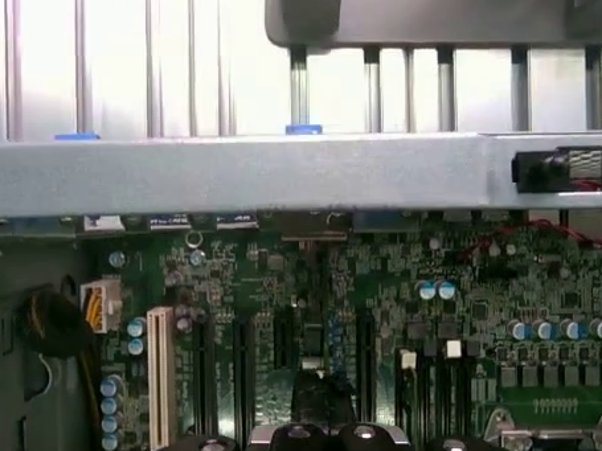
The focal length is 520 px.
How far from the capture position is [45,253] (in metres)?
0.229

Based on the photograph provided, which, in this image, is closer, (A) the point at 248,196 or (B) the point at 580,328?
(A) the point at 248,196

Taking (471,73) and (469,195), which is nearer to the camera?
(469,195)

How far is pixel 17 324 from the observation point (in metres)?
0.206

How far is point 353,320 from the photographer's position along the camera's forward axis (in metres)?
0.262

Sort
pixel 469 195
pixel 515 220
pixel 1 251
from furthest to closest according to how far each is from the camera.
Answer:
1. pixel 515 220
2. pixel 1 251
3. pixel 469 195

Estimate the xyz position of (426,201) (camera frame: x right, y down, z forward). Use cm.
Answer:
(2.7, -0.5, 11.3)

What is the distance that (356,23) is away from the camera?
0.911ft

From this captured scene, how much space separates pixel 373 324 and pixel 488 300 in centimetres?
6.0

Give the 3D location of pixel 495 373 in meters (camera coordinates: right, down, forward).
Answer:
(0.098, 0.075, 0.261)

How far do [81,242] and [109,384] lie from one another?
7.3cm

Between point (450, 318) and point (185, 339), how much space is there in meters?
0.134

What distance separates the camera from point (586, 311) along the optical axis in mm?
260

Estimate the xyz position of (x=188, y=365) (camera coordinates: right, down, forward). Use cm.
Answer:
(-5.7, 7.2, 26.4)

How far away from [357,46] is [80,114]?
0.155m

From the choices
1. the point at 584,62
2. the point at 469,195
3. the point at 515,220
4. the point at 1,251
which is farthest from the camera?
the point at 584,62

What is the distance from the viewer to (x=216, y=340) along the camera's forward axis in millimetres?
264

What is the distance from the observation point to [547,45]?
27.9cm

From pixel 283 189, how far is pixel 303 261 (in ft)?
0.500

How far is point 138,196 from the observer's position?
0.114m

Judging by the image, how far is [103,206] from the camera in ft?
0.376

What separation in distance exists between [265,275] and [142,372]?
0.260 ft
